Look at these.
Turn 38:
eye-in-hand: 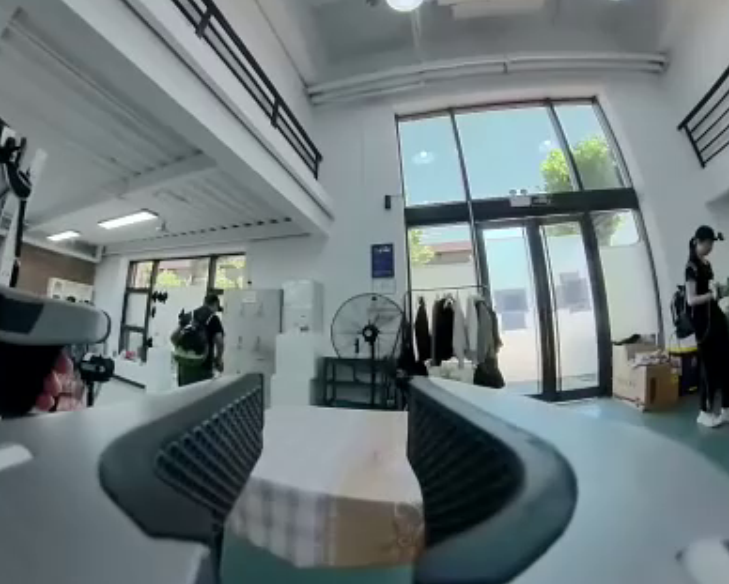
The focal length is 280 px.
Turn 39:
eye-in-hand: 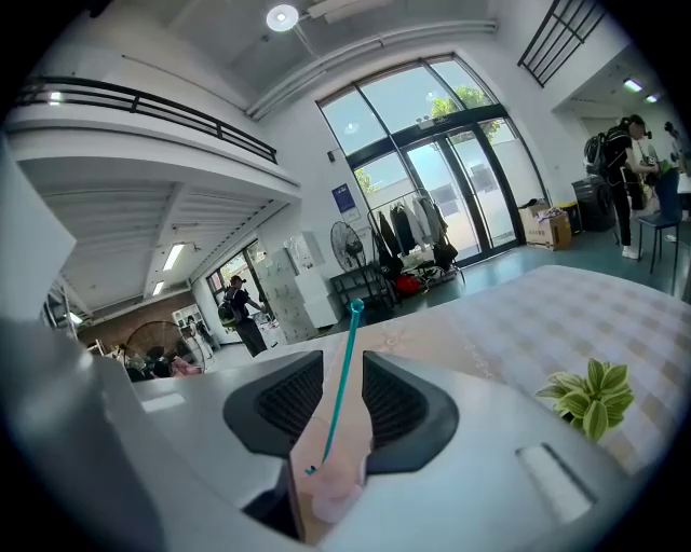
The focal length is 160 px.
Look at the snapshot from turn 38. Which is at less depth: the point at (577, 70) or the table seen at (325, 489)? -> The table seen at (325, 489) is closer.
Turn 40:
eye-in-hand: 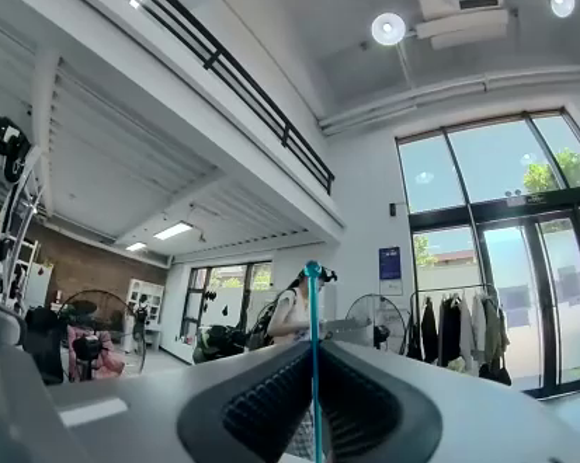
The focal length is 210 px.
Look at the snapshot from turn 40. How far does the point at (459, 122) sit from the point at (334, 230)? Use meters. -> I get 3.06 m.
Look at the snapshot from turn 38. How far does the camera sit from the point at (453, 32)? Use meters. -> Approximately 3.37 m.
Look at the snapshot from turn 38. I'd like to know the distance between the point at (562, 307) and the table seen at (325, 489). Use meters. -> I'd say 3.87 m.
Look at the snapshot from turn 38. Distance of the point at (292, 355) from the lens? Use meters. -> Close to 3.20 m.
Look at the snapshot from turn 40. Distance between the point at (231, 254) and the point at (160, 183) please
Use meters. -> It comes to 2.32 m.
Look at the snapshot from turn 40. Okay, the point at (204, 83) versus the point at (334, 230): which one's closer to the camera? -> The closer one is the point at (204, 83).
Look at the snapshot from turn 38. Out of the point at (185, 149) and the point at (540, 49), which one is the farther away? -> I think the point at (540, 49).
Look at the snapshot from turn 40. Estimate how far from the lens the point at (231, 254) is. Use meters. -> 4.60 m, roughly.
